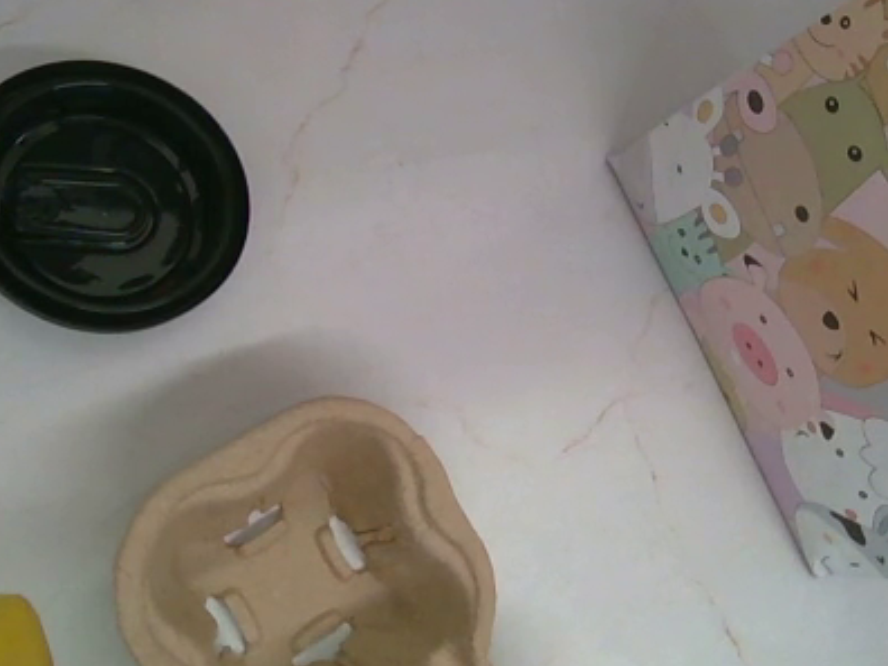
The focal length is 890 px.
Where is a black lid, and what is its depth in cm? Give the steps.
Location: (99, 200)
Opposite edges: (98, 63), (98, 330)
Apparent span = 330 − 63 = 267 px
Actual span ≈ 8.8 cm
Distance from the camera = focal length × actual span / apparent span = 890 × 8.8 / 267 = 29.3 cm
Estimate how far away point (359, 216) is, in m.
0.339
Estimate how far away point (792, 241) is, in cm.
31.8
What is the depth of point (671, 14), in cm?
43.2
